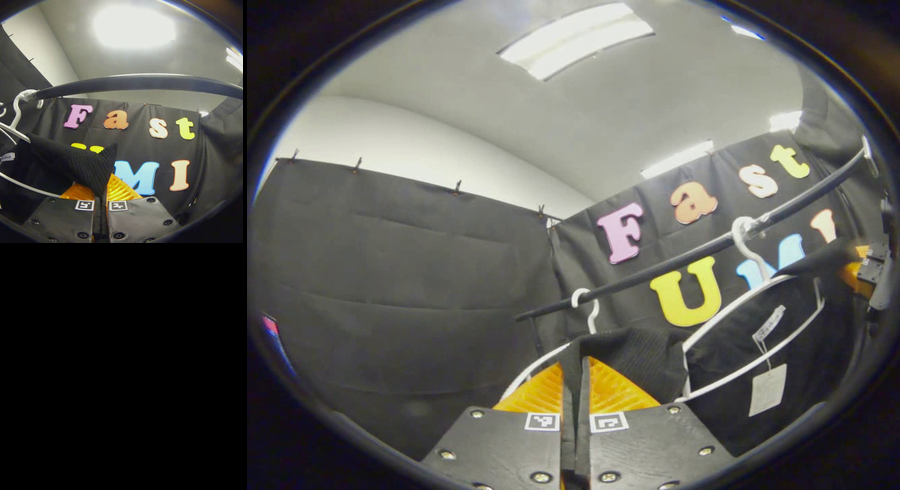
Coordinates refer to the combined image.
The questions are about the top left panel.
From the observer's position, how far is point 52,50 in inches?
42.93

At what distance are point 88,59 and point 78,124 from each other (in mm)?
1421

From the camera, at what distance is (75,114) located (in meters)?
0.993

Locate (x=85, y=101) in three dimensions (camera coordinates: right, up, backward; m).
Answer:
(-0.380, 0.240, -1.098)

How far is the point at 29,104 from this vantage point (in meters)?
0.785

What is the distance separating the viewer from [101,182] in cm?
8.9

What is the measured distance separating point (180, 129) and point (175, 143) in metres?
0.171

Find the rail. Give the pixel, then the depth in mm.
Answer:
[148, 82], 91 mm

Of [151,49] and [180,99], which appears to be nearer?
[151,49]

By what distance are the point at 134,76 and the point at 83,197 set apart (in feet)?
0.431

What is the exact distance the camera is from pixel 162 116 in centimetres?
102.6

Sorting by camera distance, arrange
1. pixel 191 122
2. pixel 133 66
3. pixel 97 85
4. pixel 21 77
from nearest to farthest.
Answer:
pixel 97 85 → pixel 21 77 → pixel 191 122 → pixel 133 66

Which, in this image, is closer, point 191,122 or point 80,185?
point 80,185

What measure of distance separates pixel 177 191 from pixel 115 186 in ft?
2.616

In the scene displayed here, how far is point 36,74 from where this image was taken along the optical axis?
76.4 centimetres

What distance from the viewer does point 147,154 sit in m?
0.771

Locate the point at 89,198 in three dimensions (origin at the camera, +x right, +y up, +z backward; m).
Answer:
(-0.024, -0.075, -0.067)

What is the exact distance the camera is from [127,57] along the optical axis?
151.0 cm
